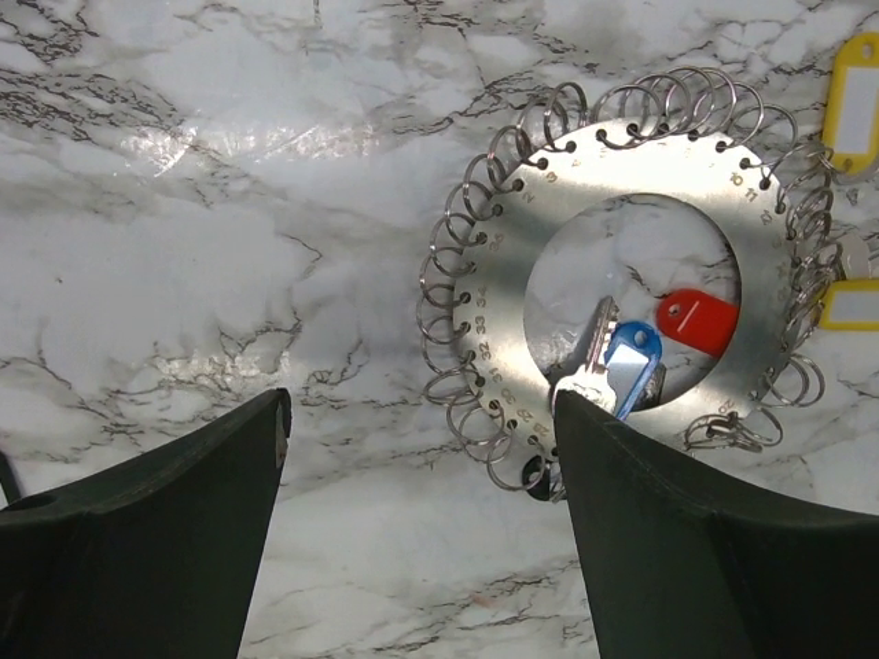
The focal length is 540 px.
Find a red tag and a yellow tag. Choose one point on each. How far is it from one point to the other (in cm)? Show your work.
Red tag: at (701, 321), depth ≈ 21.4 cm
Yellow tag: at (853, 102), depth ≈ 19.6 cm
Offset across the image ≈ 9.4 cm
Depth offset = 21.4 − 19.6 = 1.8 cm
Straight-line distance = √(offset across the image² + depth offset²) = √(9.4² + 1.8²) = 9.6 cm
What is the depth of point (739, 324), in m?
0.214
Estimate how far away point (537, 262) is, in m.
0.206
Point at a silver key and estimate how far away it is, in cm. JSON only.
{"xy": [591, 383], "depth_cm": 21.7}
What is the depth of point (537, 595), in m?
0.249
